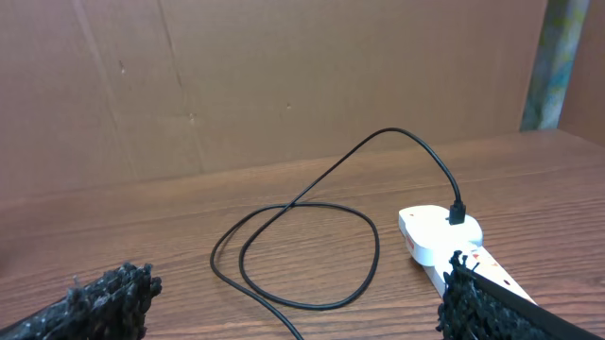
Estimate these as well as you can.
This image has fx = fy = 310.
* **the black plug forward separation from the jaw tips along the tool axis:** 184 millimetres
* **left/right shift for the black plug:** Right: 152 millimetres
